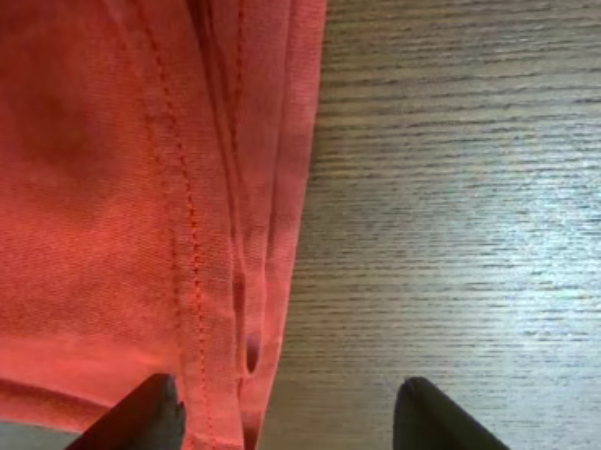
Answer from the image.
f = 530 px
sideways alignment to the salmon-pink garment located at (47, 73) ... 49 mm to the left
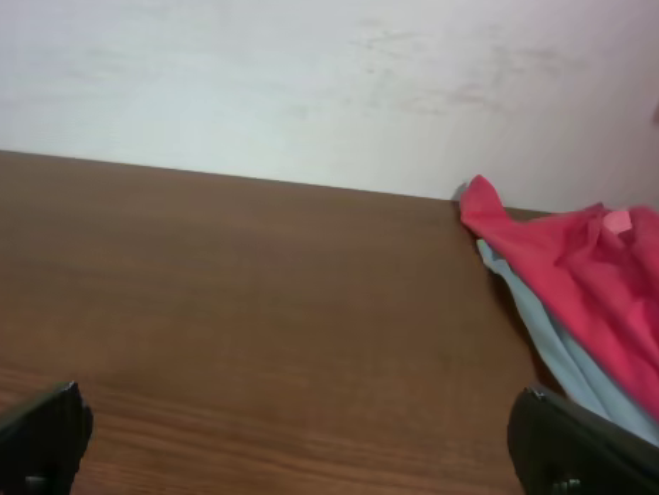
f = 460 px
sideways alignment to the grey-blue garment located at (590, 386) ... 208 mm to the right
